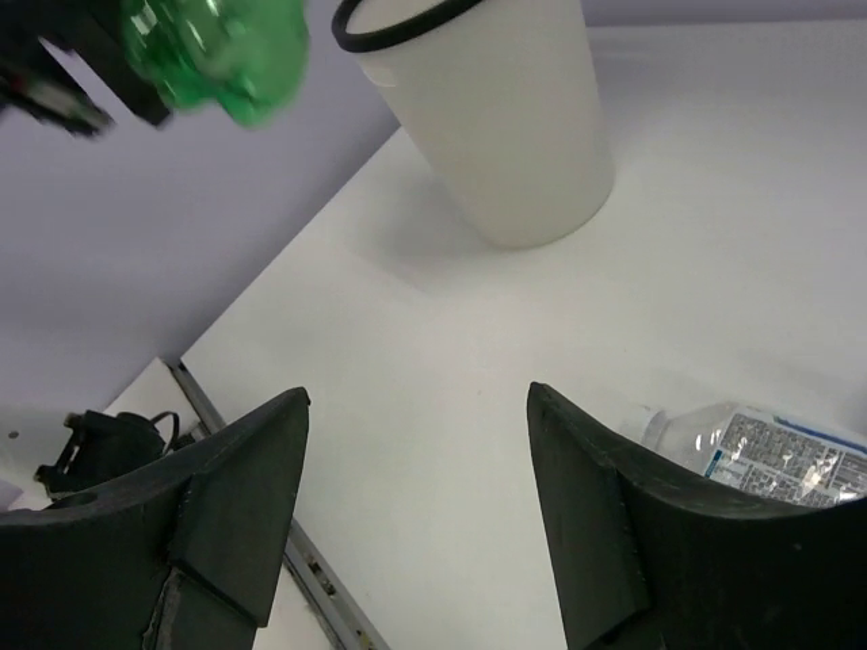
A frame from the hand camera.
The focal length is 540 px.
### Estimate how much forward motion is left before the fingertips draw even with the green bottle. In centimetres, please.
Looks like 11.9 cm.

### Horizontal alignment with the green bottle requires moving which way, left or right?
Left!

